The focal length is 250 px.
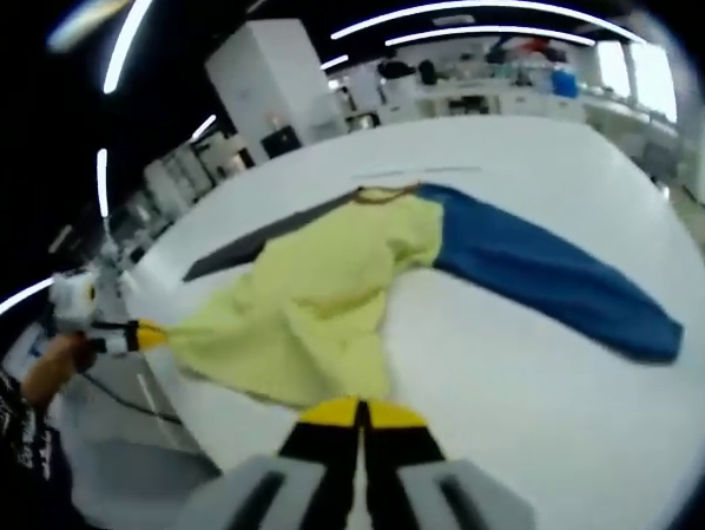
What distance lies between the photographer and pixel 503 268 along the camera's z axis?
22.0 centimetres

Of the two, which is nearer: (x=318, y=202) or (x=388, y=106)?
(x=318, y=202)

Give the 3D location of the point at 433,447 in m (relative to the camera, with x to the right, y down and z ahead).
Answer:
(0.027, 0.062, 0.064)

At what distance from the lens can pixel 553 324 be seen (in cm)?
15.8

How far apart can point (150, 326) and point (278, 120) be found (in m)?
2.88

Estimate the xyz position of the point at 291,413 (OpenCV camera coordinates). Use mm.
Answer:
(-55, 131, 187)

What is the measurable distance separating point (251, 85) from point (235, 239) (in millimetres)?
2800

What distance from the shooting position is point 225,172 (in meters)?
5.21

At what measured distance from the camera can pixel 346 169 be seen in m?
0.65

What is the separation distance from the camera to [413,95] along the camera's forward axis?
1.96m

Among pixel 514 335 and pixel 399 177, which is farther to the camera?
pixel 399 177

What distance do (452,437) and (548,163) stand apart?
514 millimetres

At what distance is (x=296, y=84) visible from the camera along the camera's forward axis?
233.4cm

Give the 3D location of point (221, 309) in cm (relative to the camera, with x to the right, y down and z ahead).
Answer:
(-18.7, 6.1, 31.4)

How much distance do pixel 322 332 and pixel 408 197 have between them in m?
0.27

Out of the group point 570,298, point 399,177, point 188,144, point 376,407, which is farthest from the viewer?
point 188,144

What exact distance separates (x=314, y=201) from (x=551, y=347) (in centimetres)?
51.2

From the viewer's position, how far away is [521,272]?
0.21 m

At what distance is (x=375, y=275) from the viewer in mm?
266

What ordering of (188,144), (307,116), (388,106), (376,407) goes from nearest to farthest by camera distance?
1. (376,407)
2. (388,106)
3. (307,116)
4. (188,144)

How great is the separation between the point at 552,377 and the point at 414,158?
0.54m

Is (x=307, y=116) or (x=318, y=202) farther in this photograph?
(x=307, y=116)

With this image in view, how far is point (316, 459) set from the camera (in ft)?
0.20
